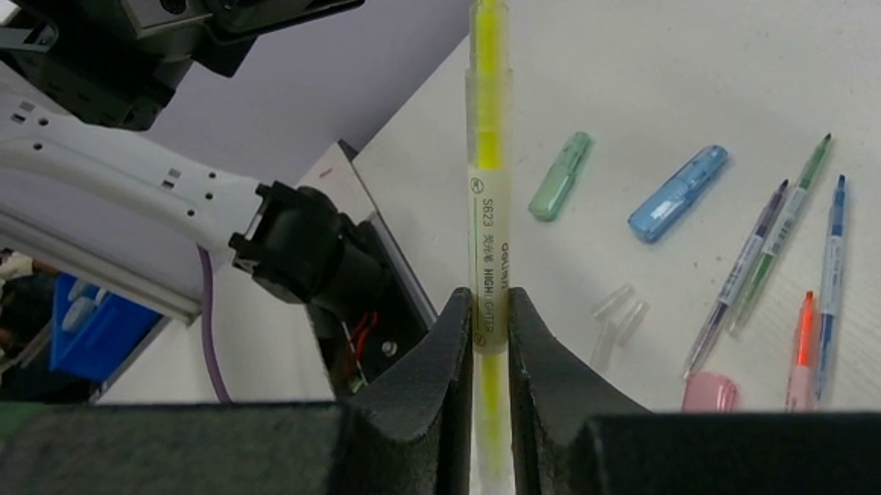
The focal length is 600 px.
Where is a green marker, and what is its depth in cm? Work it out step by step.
Location: (787, 217)
Opposite edges: (730, 333), (828, 134)
Size in pixels = √((828 − 730)² + (333 − 134)²) = 222 px
Real size ≈ 14.4 cm
Distance from the camera = focal length × real size / size in pixels = 600 × 14.4 / 222 = 38.9 cm
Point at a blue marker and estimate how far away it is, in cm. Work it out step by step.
Location: (670, 202)
Opposite edges: (637, 234), (723, 149)
Size in pixels = √((723 − 637)² + (234 − 149)²) = 121 px
Real size ≈ 8.5 cm
Distance from the camera = focal length × real size / size in pixels = 600 × 8.5 / 121 = 42.1 cm
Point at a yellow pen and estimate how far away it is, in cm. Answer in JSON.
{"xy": [488, 76], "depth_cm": 12.5}
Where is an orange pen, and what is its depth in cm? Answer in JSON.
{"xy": [805, 351], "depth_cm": 32.3}
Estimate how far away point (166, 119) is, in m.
0.698
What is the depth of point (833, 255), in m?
0.339
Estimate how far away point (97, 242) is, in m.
0.714
